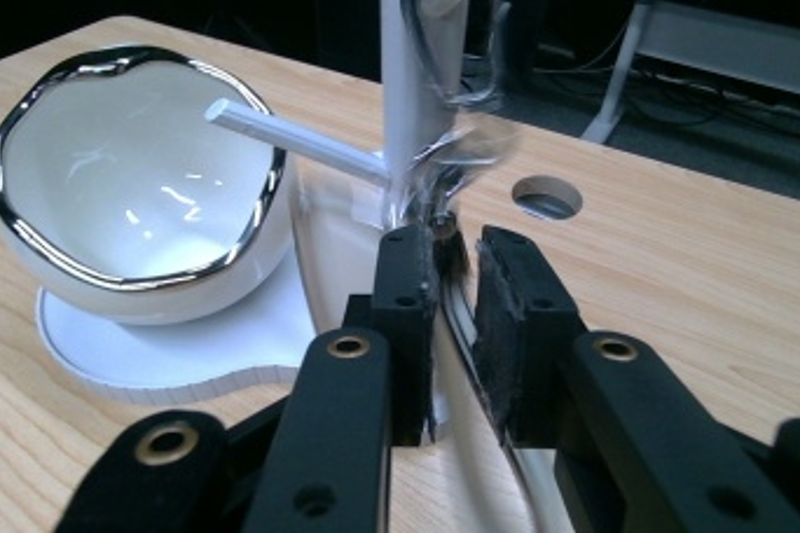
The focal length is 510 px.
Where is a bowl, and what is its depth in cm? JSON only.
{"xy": [141, 197], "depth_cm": 28.1}
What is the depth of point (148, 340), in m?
0.258
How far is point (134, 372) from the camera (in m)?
0.244
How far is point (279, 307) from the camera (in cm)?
27.3
